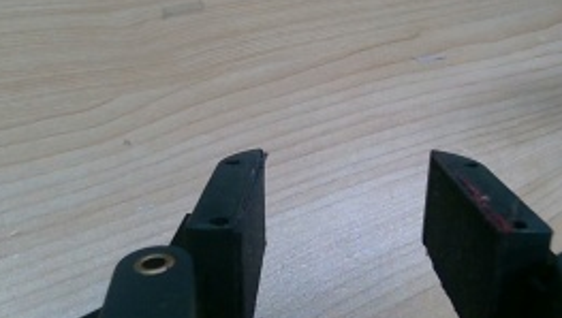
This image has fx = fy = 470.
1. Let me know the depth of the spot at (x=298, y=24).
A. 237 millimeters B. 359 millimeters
A. 237 millimeters
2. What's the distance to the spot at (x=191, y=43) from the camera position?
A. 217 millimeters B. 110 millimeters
A. 217 millimeters
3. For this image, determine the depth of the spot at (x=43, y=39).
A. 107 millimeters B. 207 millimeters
B. 207 millimeters
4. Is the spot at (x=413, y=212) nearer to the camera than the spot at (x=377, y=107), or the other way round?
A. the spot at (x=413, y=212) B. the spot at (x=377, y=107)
A. the spot at (x=413, y=212)
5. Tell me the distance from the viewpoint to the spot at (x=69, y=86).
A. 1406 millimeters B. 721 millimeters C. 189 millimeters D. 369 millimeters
C. 189 millimeters
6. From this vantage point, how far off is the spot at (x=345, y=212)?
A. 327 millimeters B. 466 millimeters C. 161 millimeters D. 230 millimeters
C. 161 millimeters
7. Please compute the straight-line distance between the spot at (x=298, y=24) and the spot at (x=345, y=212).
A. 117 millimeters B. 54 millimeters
A. 117 millimeters
